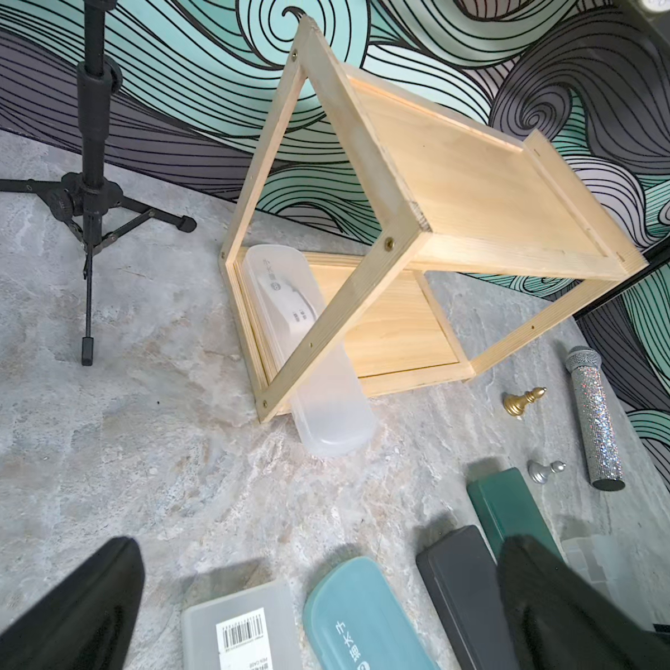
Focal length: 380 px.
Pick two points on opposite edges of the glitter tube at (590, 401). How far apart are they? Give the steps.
Actual size ≈ 21.9 cm
Opposite edges: (580, 346), (608, 491)
Apparent size = √((608 - 580)² + (491 - 346)²) = 148 px
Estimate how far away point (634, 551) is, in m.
0.50
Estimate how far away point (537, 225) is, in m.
0.31
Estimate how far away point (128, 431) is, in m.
0.29
